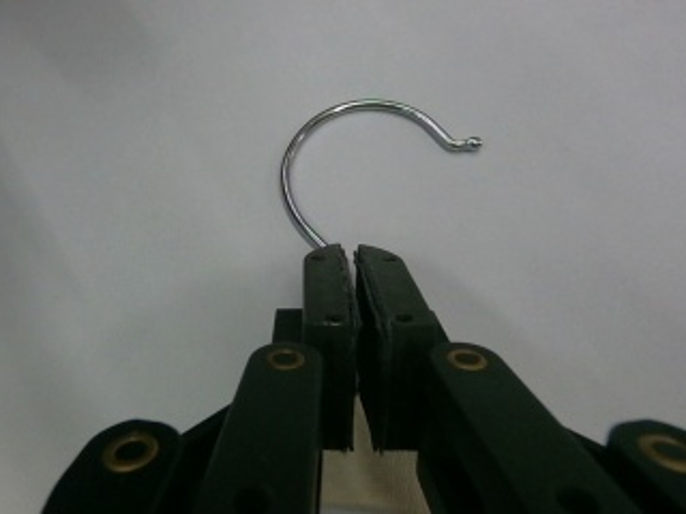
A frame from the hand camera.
### At what distance from the camera does the spot at (x=665, y=238) appear? Round it.
12cm

### At what distance from the camera does the spot at (x=369, y=168) appear? Round it.
12cm

### At what distance from the camera does the spot at (x=335, y=153) appear? Round it.
12cm

### At what distance from the camera does the spot at (x=127, y=121) appear? Round it.
13cm

